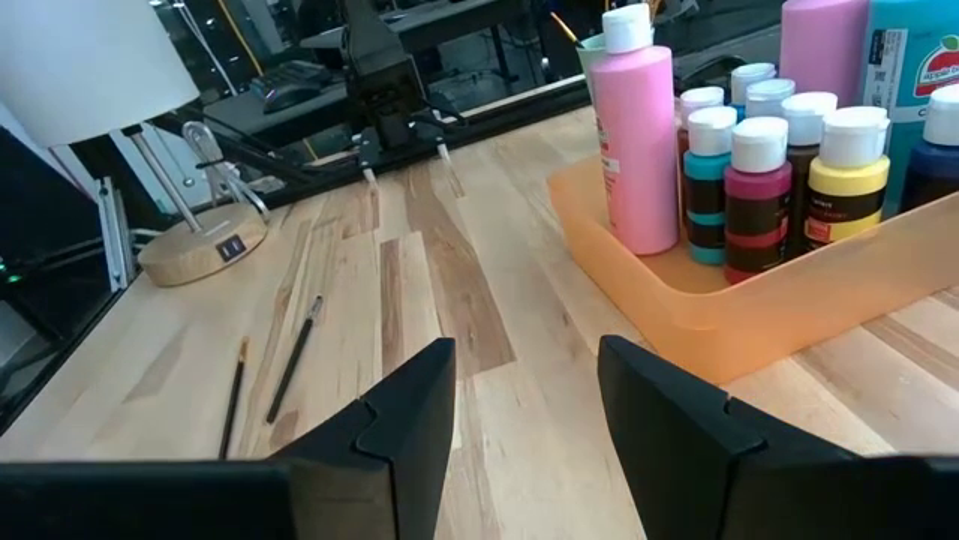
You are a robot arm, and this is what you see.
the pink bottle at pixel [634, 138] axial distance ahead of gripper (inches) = 9
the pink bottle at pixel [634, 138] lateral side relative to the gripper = right
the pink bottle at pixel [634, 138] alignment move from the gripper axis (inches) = right: 3 / up: 1
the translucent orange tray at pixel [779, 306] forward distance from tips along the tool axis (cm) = 11
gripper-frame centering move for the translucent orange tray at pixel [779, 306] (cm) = right: 13 / down: 4
